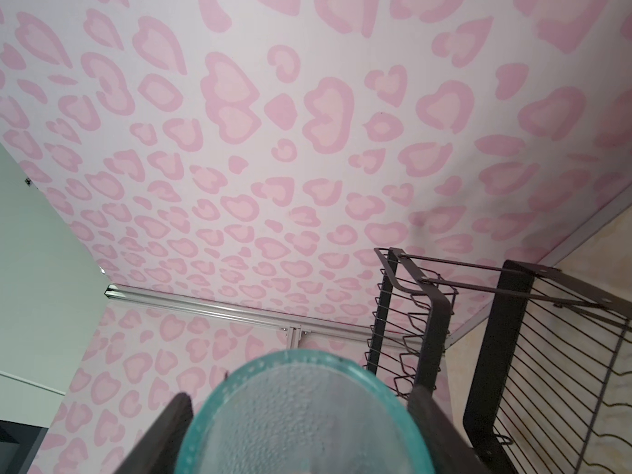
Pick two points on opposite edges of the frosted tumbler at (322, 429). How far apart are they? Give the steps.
Real size ≈ 5.6 cm
Edge pixels: (188, 429), (417, 429)
Size in the image = 417 − 188 = 229 px
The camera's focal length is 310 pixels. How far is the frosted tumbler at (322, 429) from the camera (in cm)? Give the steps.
Depth = focal length × real size / size in the image = 310 × 5.6 / 229 = 7.6 cm
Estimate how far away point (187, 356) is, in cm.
82.6
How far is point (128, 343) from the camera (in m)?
0.841
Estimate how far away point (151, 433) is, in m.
0.077
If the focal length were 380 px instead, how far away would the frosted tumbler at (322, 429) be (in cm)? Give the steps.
Depth = focal length × real size / size in the image = 380 × 5.6 / 229 = 9.3 cm
